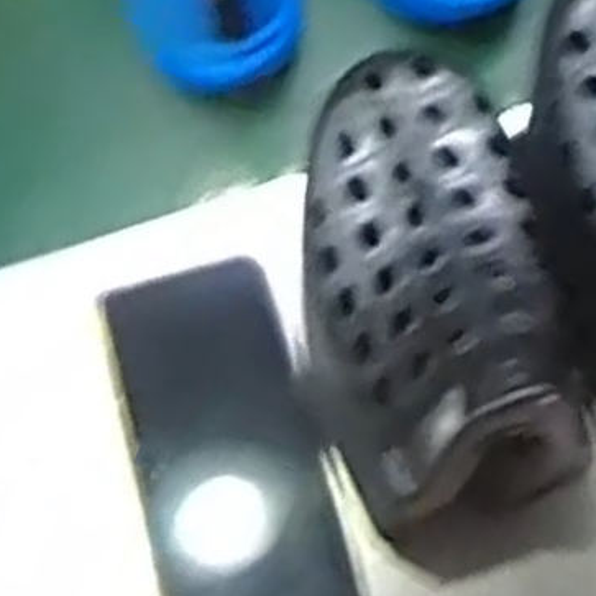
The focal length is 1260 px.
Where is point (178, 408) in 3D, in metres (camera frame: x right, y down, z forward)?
(-0.047, 0.044, 0.516)

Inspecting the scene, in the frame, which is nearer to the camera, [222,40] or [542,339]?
[542,339]

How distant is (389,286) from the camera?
39.0 cm

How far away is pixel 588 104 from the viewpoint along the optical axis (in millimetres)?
380

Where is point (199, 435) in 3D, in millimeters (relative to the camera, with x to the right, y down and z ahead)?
(-39, 55, 513)

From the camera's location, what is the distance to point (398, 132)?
0.401m

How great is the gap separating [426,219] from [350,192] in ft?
0.093

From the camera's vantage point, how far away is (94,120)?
0.625 metres

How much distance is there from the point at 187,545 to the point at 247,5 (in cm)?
22.6

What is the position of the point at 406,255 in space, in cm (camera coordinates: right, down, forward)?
(3.4, -1.3, 39.0)

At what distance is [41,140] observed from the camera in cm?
62.0

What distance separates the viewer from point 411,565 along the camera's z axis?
0.508 meters

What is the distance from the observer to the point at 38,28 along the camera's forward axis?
1.993 feet

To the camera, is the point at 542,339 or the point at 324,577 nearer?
the point at 542,339

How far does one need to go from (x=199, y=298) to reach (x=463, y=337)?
0.180 metres

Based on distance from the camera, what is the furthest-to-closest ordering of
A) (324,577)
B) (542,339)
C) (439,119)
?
(324,577) > (439,119) > (542,339)

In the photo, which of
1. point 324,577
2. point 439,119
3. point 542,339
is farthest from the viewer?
point 324,577

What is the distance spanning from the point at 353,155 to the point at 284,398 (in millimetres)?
140

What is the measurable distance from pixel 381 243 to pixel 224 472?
15.2 centimetres

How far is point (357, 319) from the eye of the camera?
0.397 metres

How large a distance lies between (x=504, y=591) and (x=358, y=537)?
0.068 m

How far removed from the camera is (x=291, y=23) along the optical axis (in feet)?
1.898
